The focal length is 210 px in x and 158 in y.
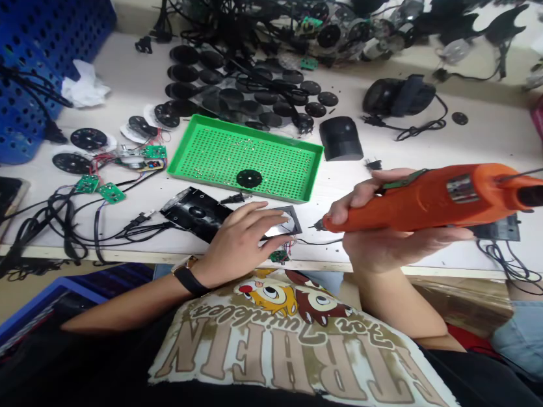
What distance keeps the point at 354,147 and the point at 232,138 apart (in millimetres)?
233

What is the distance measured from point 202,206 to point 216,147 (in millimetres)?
145

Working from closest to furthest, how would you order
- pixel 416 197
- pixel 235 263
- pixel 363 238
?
pixel 416 197, pixel 363 238, pixel 235 263

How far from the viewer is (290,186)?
392mm

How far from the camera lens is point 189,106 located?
1.294 feet

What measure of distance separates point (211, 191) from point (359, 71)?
19.72 inches

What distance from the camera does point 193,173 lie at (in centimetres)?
36.2

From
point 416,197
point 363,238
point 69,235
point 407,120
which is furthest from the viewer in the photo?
point 407,120

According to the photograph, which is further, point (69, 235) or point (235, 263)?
point (69, 235)

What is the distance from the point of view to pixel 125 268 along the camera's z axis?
838 mm

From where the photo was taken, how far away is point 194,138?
0.376m

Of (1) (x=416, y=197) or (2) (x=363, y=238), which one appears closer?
(1) (x=416, y=197)

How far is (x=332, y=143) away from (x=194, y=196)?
0.948 feet

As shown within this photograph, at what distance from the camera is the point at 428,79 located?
53.7 centimetres

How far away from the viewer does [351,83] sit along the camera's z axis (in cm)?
48.6

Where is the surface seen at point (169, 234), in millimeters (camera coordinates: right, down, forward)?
(-168, 68, 335)

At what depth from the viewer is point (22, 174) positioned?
319 millimetres

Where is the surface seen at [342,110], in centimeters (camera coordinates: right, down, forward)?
(15.3, -26.5, 46.7)

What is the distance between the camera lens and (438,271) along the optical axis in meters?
0.424

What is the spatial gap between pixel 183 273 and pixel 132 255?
0.131m

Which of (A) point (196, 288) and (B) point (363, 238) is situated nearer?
(B) point (363, 238)

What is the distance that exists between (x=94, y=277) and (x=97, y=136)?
2.117 ft

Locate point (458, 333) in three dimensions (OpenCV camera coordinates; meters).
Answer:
(0.664, 0.615, 0.763)
